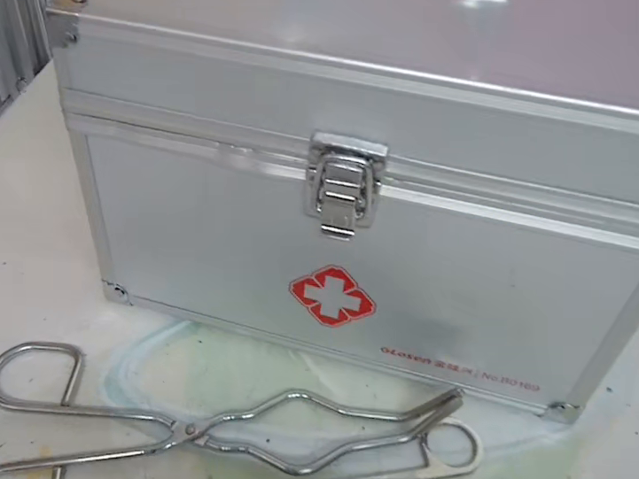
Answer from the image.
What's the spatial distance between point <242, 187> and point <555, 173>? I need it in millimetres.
119mm

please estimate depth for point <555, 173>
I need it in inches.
8.5in

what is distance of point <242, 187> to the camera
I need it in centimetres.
24.9cm

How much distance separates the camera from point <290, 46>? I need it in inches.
8.4in

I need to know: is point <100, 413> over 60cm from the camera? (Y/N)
N

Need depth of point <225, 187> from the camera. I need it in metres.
0.251m

